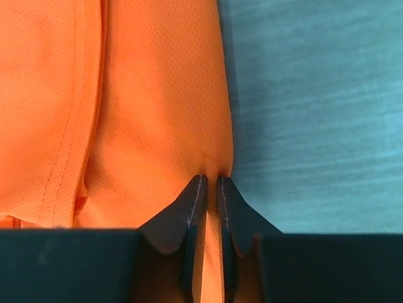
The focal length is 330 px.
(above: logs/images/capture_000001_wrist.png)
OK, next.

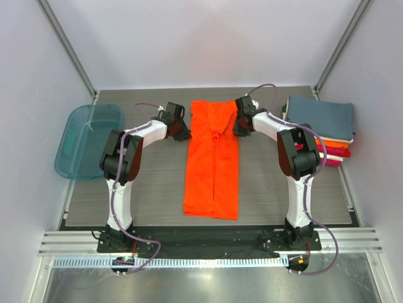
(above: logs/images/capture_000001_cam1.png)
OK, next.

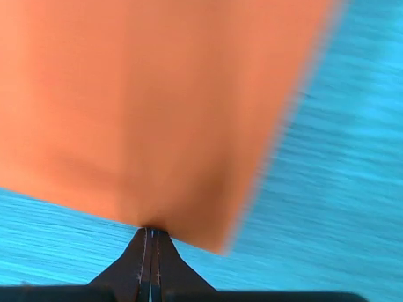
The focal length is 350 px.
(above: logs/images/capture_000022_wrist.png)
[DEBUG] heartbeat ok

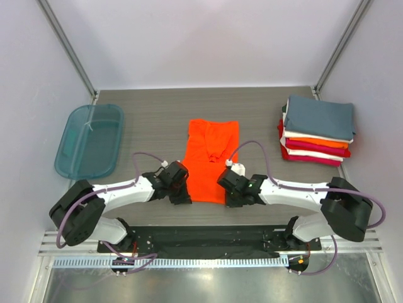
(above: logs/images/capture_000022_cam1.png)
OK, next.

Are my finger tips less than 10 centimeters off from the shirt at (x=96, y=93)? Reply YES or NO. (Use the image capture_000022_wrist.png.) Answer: YES
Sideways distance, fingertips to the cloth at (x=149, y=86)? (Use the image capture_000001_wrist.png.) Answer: 2.5 centimeters to the left.
